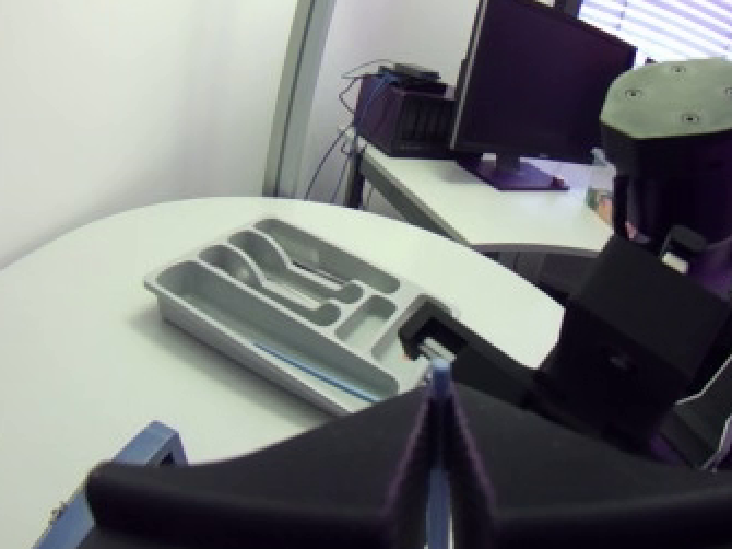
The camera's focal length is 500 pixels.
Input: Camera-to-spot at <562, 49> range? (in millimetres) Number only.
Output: 1234
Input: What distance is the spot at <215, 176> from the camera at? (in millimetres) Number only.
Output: 1197
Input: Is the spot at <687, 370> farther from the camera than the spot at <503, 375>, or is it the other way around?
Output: spot at <503, 375>
